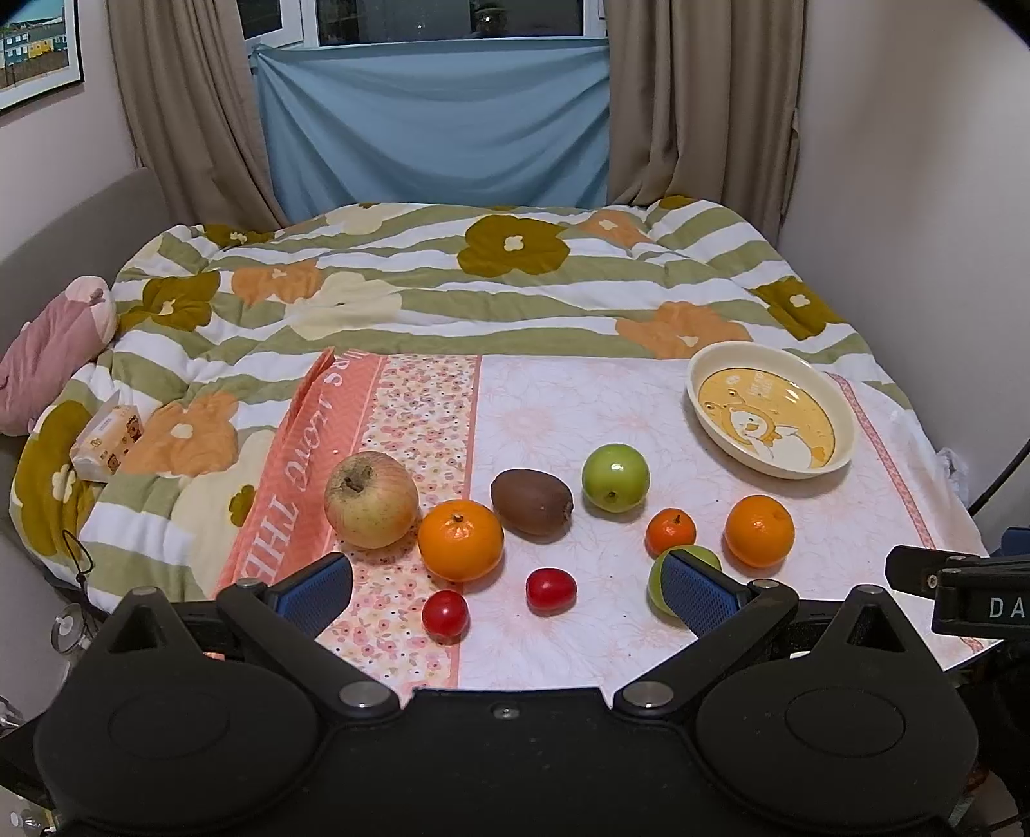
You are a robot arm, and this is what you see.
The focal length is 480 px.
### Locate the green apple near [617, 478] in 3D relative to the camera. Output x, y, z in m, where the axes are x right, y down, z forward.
[0.083, 0.023, 0.361]

